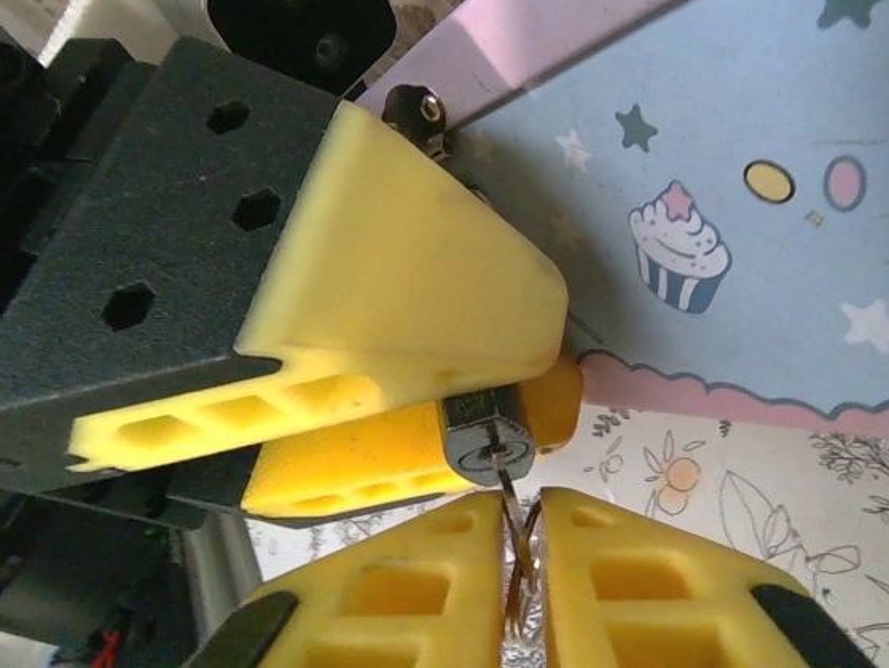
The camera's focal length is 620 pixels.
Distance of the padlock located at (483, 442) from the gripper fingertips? 1.6 centimeters
